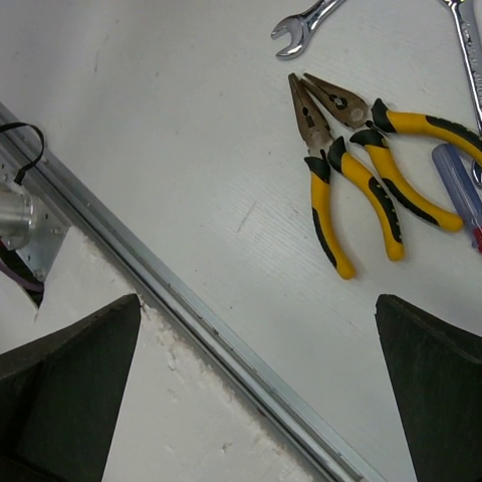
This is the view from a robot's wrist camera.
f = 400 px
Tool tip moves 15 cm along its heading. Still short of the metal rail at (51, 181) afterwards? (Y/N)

Y

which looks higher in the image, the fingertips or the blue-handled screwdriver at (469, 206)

The blue-handled screwdriver at (469, 206) is higher in the image.

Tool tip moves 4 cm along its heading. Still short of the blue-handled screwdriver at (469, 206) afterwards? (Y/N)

Y

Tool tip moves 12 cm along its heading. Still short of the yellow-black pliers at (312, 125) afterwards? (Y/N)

Y

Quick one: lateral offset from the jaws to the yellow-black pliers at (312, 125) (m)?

0.042 m right.

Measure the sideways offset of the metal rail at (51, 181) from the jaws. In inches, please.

Estimate: 9.7 in left.

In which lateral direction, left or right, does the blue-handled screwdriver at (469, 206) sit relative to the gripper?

Easy: right.

